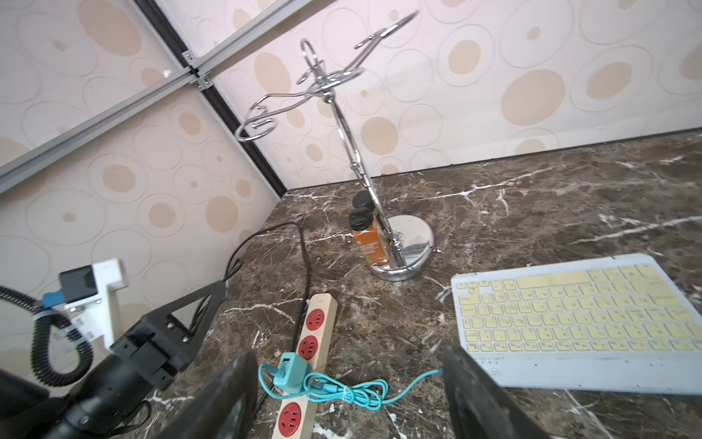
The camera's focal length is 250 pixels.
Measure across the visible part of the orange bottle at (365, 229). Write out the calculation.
Actual size ≈ 11.0 cm
Opposite edges: (358, 208), (377, 264)
Size in pixels = √((377 - 358)² + (264 - 208)²) = 59 px
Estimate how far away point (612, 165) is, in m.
0.429
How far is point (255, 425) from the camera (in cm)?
39.1
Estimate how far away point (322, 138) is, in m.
0.735
